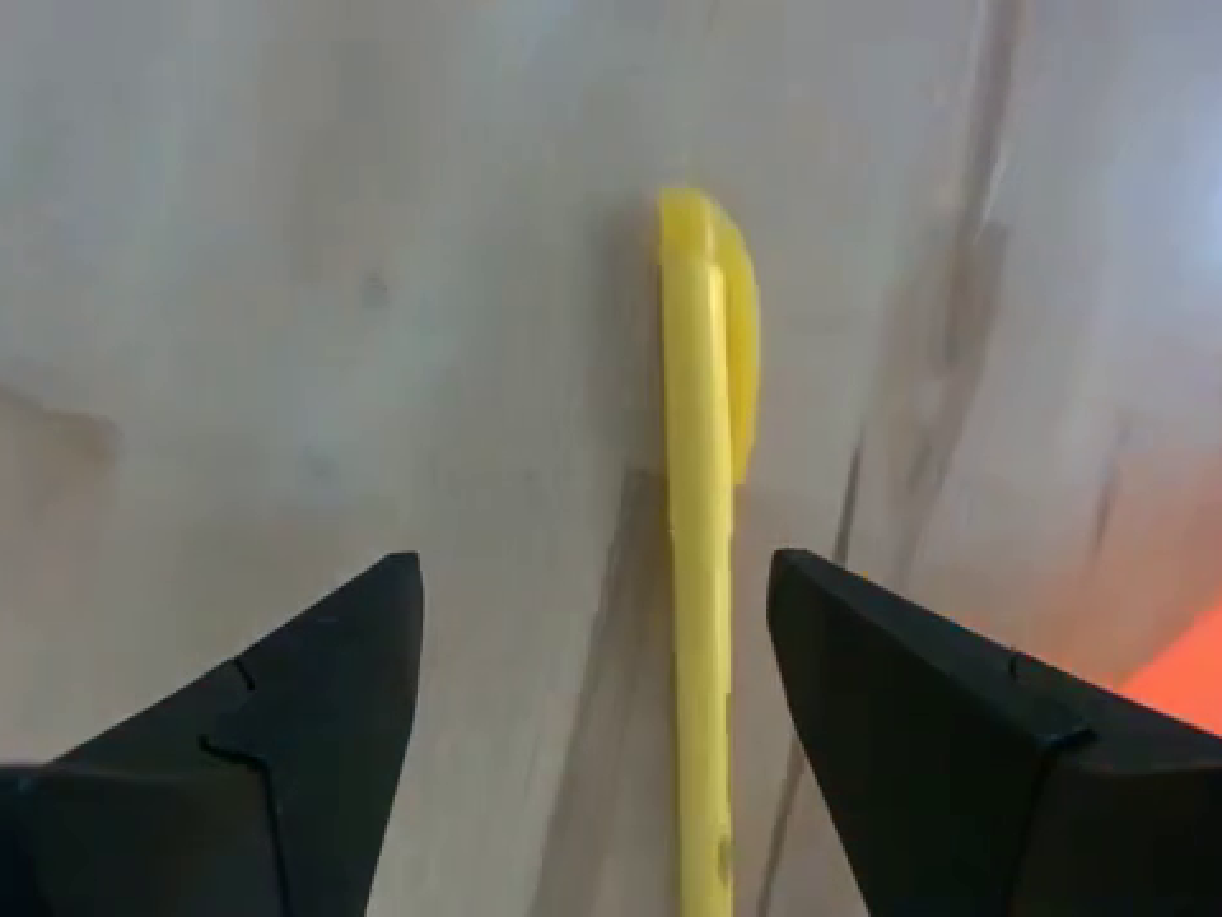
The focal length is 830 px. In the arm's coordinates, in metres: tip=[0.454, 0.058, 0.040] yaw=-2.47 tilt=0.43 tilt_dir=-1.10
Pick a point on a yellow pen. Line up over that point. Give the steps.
Yellow pen: at (698, 485)
Going straight down, the gripper lands at: (577, 575)
Error right in the picture ≈ 0.021 m
Error up in the picture ≈ 0.017 m
Picture right, in the arm's axes = (cos(yaw), sin(yaw)) = (cos(-2.47), sin(-2.47)) = (-0.783, -0.622)
Picture up, in the arm's axes = (-sin(yaw), cos(yaw)) = (0.622, -0.783)
Move = error right × picture right + error up × picture up = 0.021 × (-0.783, -0.622) + 0.017 × (0.622, -0.783) = (-0.006, -0.026) m
Target = tip + move = (0.454, 0.058) + (-0.006, -0.026) = (0.448, 0.032) m
Length of the move = √((-0.006)² + (-0.026)²) = 0.027 m
Lined up to begin with (within 0.02 m)? 0.027 ≥ 0.02, so no
